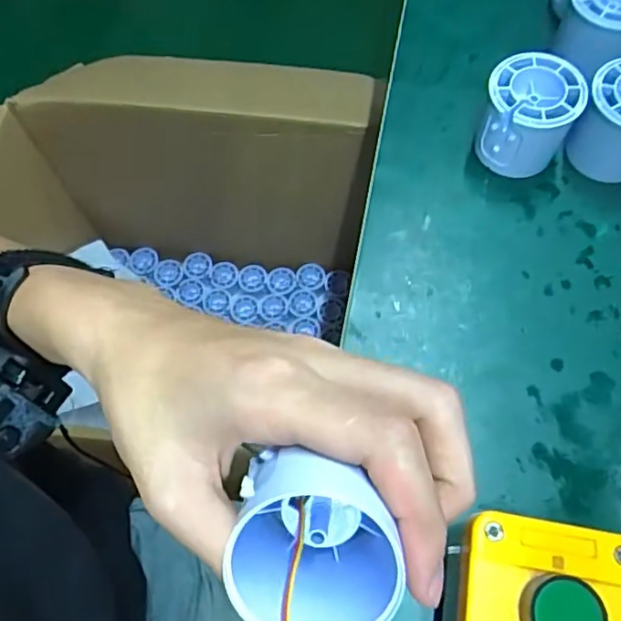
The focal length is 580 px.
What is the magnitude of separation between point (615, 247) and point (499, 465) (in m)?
0.16

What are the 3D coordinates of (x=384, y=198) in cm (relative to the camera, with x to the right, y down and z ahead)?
(4.9, -7.4, 38.5)

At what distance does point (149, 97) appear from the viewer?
31.78 inches

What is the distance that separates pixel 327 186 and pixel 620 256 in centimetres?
55.3

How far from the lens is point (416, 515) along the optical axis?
0.533ft

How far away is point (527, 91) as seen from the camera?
35.0cm

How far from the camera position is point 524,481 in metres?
0.30

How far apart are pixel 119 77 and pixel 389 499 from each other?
877mm

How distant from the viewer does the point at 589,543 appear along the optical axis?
234 mm

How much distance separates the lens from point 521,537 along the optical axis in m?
0.23

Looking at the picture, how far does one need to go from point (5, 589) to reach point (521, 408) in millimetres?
264

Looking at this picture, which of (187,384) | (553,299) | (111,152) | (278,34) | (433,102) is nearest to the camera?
(187,384)

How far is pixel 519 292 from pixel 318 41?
1714mm

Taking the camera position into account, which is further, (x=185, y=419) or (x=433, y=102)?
(x=433, y=102)

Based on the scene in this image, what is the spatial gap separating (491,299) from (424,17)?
9.43 inches

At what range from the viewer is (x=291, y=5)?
1.81 m

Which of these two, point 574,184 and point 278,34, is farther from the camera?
point 278,34

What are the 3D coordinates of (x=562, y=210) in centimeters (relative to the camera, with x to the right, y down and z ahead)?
(15.8, -6.3, 36.8)

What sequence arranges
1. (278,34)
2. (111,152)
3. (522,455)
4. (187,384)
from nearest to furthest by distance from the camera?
(187,384)
(522,455)
(111,152)
(278,34)

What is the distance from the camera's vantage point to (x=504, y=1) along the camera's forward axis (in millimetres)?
438

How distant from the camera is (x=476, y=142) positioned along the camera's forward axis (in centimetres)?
38.1

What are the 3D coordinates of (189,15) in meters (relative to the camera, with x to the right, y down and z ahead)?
(-0.368, -0.899, 1.780)
